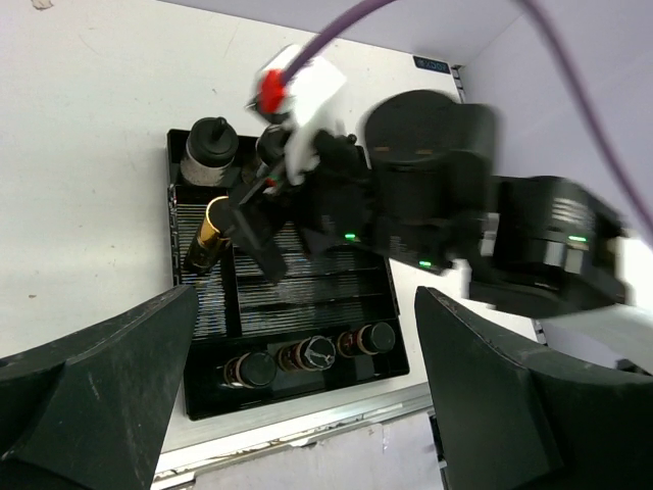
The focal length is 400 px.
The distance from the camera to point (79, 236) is 51.3cm.
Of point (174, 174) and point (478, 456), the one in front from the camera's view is point (478, 456).
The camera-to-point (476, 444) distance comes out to 8.9cm.
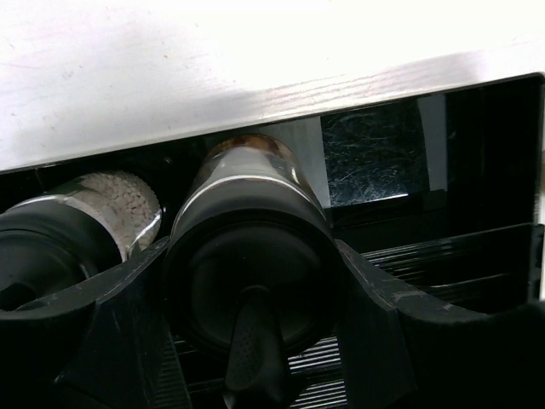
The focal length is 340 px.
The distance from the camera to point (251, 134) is 22.7cm.
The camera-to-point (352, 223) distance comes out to 25.2cm.
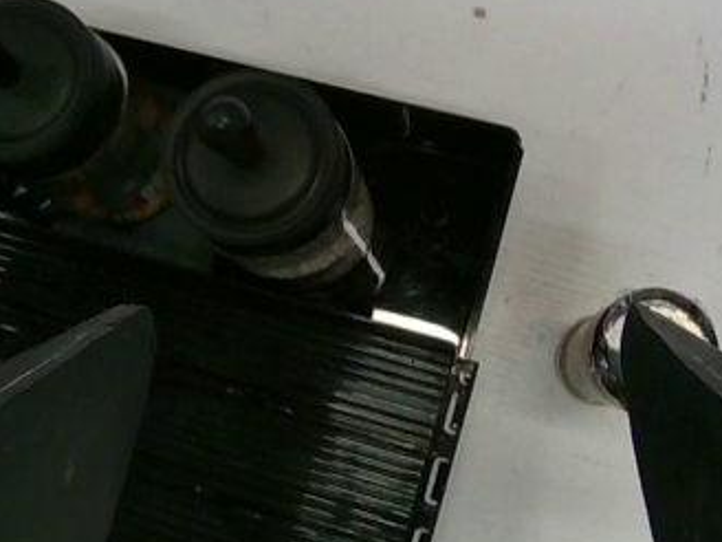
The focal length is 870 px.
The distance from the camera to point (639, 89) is 39.4cm.
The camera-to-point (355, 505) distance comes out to 37.2cm.
